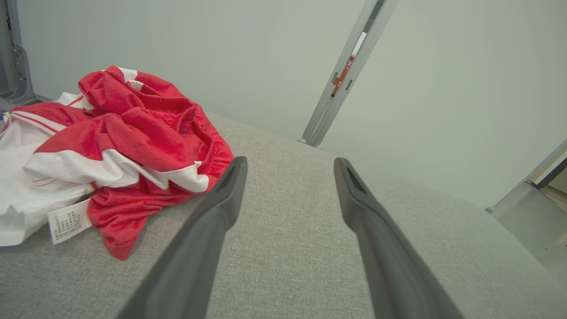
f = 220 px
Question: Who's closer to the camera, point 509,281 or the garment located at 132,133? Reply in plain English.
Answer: Should be the garment located at 132,133.

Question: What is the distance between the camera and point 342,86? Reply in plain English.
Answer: 0.72 m.

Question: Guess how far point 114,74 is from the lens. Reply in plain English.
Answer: Looks like 0.25 m.

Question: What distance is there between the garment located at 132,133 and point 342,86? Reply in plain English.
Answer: Approximately 0.65 m.

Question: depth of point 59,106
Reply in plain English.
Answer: I'd say 0.23 m.

